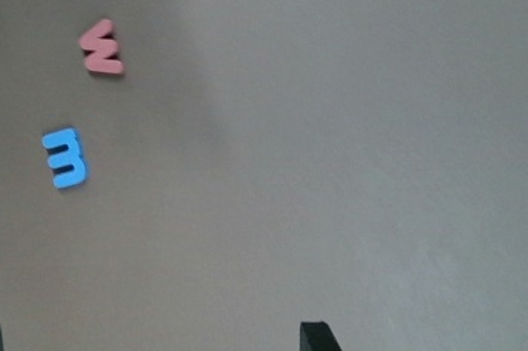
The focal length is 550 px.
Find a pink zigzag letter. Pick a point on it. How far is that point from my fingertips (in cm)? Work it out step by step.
Where the fingertips would meet: at (152, 334), depth: about 16.4 cm
Pink zigzag letter: at (102, 48), depth: about 35.7 cm
Forward = object depth - fingertip depth = 35.7 - 16.4 = 19.3 cm
Right of the fingertips: about -4.5 cm
Down from the fingertips: about -11.6 cm
Distance = sqrt(forward^2 + right^2 + down^2) = sqrt(19.3^2 + (-4.5)^2 + (-11.6)^2) = 23.0 cm
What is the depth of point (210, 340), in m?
0.364
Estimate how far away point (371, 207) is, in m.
0.346
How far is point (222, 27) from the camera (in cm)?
35.4
